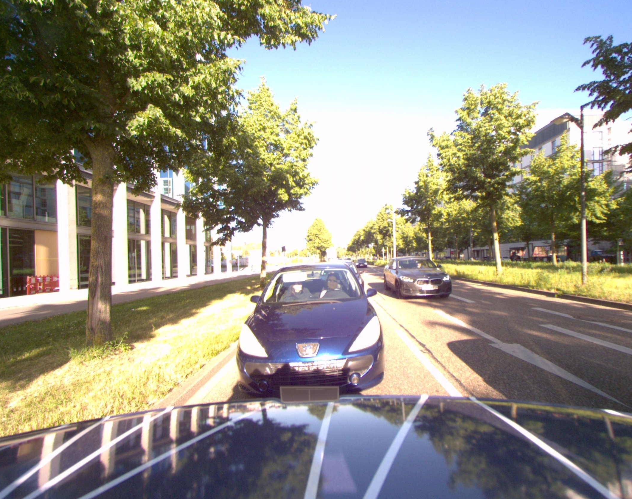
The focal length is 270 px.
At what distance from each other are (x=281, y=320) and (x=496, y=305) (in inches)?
313

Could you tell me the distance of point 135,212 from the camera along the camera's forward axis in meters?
23.7

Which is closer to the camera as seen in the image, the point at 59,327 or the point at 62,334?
the point at 62,334

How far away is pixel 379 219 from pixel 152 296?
36.1m

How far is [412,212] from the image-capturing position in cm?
2496

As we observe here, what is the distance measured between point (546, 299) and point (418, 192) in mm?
18118

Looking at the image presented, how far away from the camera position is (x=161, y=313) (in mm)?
9048

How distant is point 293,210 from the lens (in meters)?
16.7

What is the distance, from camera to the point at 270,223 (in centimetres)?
1781

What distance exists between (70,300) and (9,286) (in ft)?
21.9

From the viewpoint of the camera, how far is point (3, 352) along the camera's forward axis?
557 cm

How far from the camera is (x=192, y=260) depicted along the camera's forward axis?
3220 cm

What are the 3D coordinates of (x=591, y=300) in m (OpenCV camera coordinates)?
(8.12, 1.51, 7.41)

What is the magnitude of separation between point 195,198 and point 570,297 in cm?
1493

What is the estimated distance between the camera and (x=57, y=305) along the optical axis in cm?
1160

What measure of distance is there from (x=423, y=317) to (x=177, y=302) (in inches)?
361

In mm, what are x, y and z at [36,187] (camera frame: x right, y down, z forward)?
(-5328, -1169, 5637)

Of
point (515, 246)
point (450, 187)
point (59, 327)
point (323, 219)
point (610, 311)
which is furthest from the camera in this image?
point (515, 246)

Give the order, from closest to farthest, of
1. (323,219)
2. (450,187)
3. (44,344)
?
(44,344) → (450,187) → (323,219)

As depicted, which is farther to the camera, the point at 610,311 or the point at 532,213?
the point at 532,213

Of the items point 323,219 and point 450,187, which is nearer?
point 450,187

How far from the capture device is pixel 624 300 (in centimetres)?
670

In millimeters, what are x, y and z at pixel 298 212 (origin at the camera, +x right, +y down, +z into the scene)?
(-1018, -2305, 17346)
